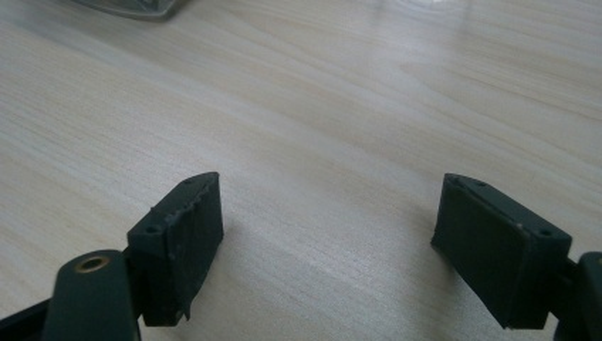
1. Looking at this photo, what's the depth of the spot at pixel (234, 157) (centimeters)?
Roughly 12.1 cm
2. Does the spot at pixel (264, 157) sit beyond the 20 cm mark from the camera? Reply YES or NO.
NO
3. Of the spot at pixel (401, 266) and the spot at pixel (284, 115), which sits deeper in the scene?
The spot at pixel (284, 115)
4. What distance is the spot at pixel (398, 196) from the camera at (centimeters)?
Roughly 11.3 cm
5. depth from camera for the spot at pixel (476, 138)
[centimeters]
Roughly 12.6 cm
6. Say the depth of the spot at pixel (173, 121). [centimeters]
Roughly 12.9 cm
